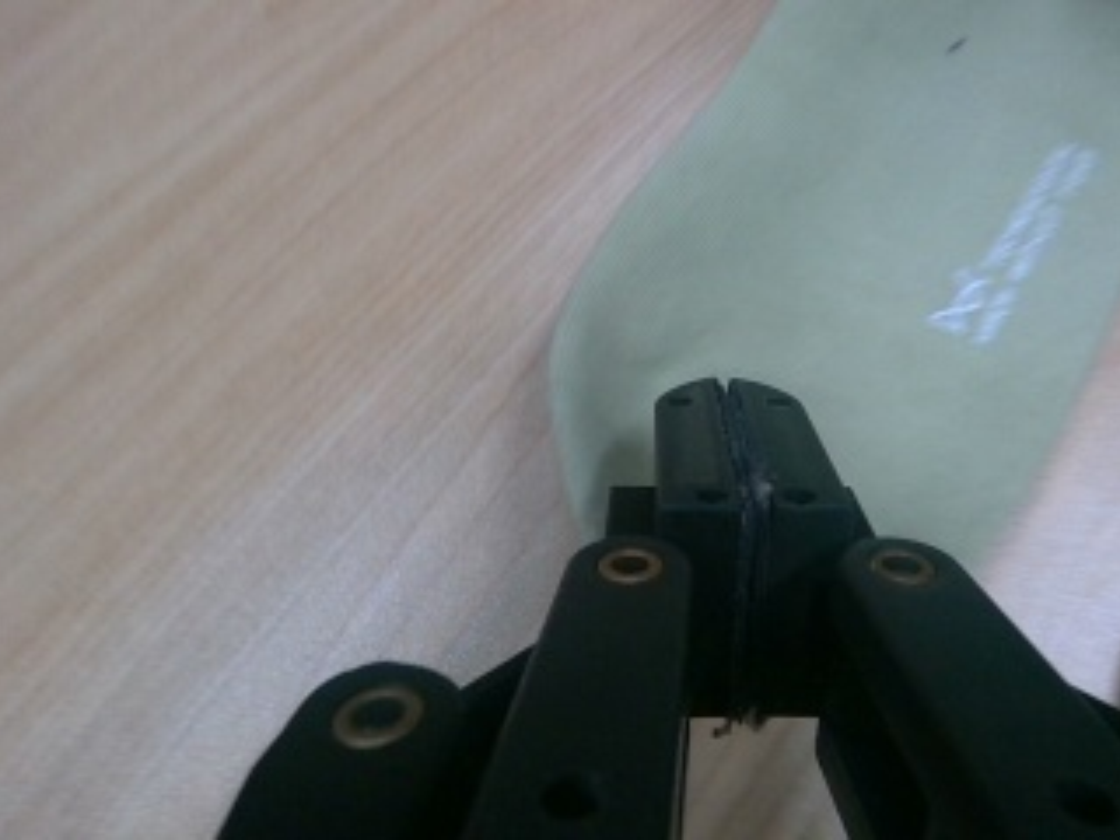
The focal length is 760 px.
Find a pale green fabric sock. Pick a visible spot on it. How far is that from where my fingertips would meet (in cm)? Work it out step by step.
Where the fingertips would meet: at (716, 471), depth ≈ 11.4 cm
Pale green fabric sock: at (869, 250), depth ≈ 13.2 cm
Ahead = object depth − fingertip depth = 13.2 − 11.4 = 1.8 cm
Right of the fingertips ≈ 2.8 cm
Down from the fingertips ≈ -3.7 cm
Distance = √(ahead² + right² + down²) = √(1.8² + 2.8² + (-3.7)²) = 5.0 cm
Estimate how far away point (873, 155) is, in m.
0.14
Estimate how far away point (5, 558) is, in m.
0.12
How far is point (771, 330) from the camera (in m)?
0.13
